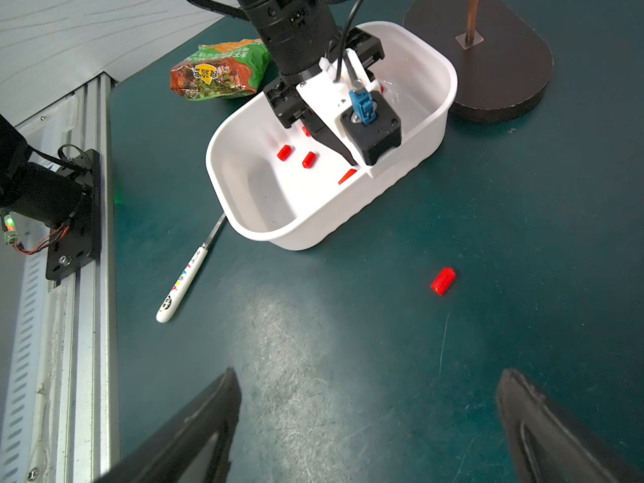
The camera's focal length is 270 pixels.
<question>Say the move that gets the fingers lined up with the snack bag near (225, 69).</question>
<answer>Jog 18.5 cm to the left and 11.3 cm up.</answer>
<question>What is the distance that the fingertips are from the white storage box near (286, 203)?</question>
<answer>26.0 cm in a straight line.</answer>
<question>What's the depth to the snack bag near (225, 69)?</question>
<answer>Maybe 35.6 cm.</answer>
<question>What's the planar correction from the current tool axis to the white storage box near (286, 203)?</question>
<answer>To line the gripper up with the white storage box near (286, 203) in its own frame, it should move 9.3 cm to the left and 2.3 cm down.</answer>
